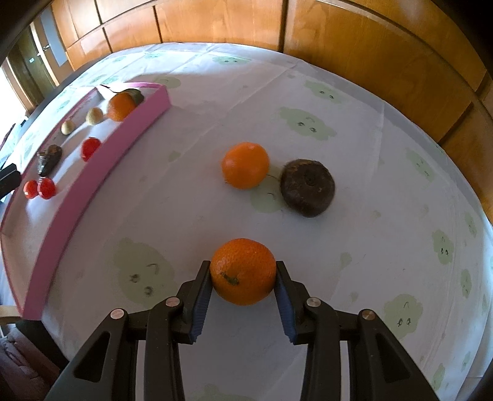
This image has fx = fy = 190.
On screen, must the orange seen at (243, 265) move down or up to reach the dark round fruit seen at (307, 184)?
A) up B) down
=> A) up
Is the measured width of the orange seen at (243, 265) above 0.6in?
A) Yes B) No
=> A) Yes
